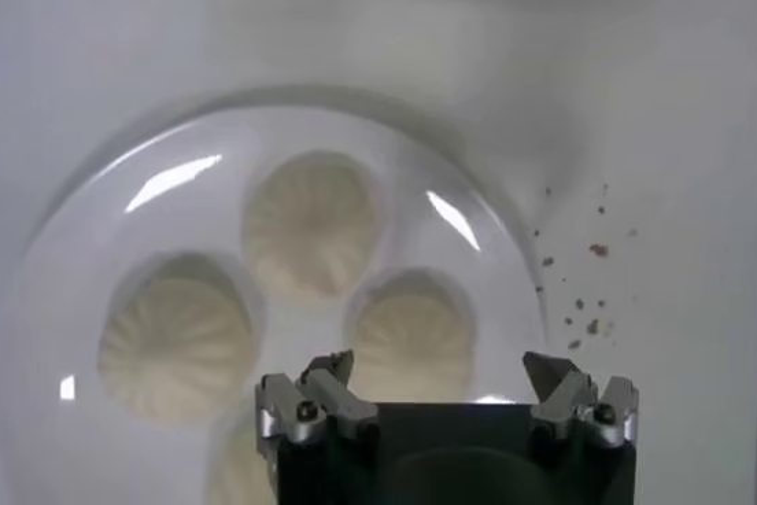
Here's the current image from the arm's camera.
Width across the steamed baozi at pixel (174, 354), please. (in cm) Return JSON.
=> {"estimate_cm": 8.2}
